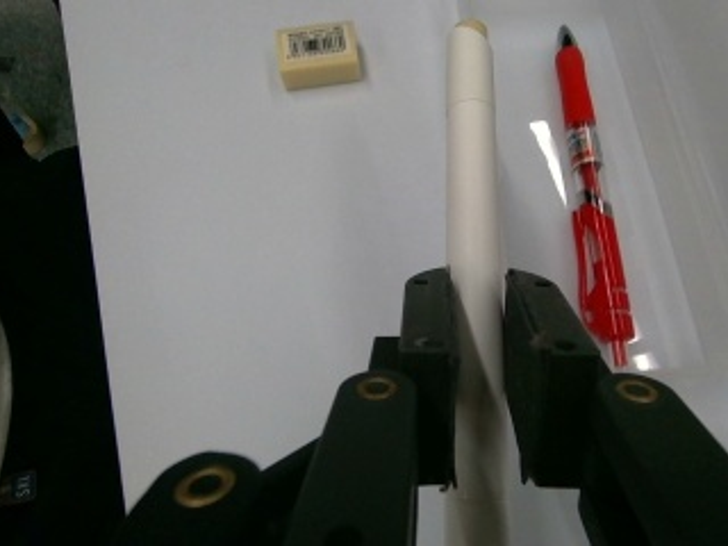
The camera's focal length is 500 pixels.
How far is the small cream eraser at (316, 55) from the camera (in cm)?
20.0
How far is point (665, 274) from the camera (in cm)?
17.9
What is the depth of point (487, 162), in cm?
9.8
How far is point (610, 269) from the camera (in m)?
0.17
